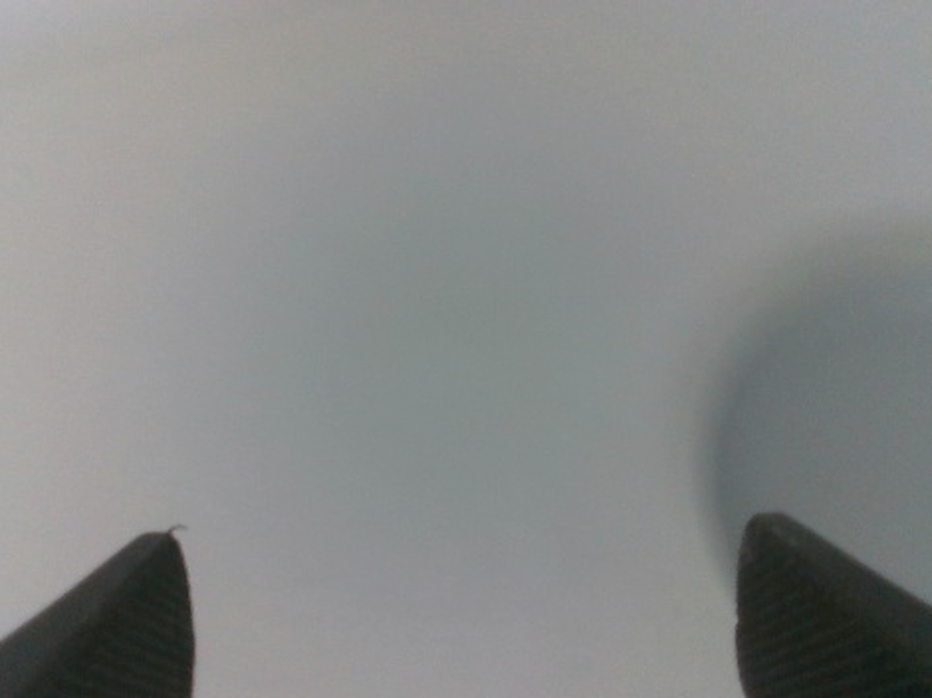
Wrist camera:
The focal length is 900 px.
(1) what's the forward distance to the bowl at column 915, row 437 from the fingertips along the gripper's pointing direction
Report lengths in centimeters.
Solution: 22.8 centimeters.
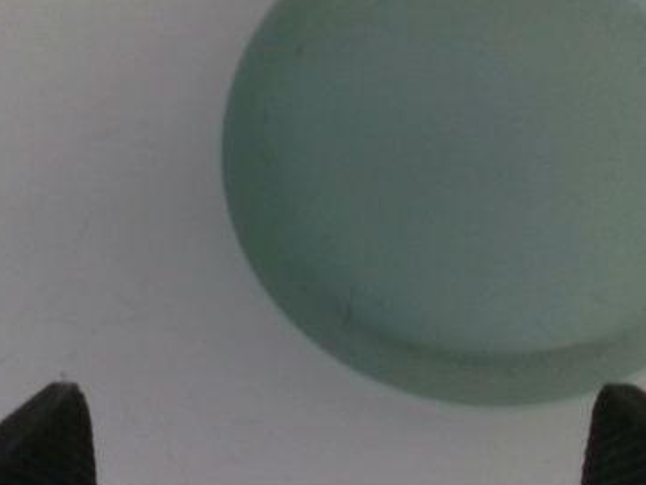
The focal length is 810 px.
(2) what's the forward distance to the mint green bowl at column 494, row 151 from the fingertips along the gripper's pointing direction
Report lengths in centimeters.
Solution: 19.0 centimeters.
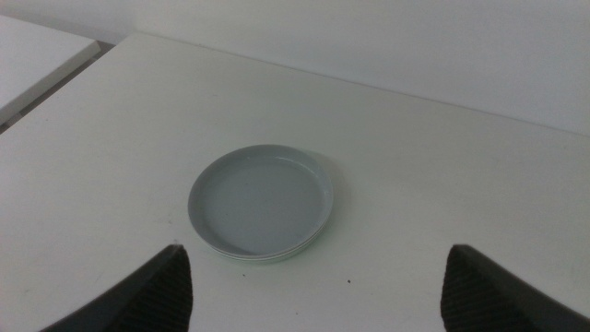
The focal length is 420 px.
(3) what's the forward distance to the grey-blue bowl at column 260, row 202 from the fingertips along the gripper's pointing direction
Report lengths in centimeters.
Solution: 40.3 centimeters.
